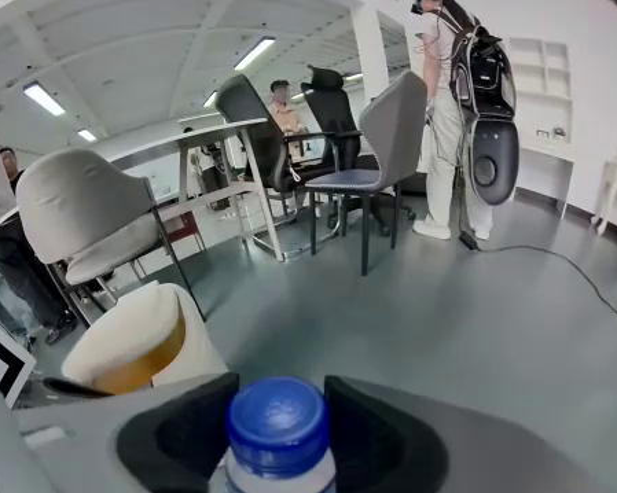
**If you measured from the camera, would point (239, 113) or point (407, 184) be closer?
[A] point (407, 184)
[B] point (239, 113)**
[B] point (239, 113)

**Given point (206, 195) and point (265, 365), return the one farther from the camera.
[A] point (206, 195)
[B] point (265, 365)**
[A] point (206, 195)

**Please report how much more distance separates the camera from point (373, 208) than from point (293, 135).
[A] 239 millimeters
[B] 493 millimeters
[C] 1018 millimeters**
[B] 493 millimeters

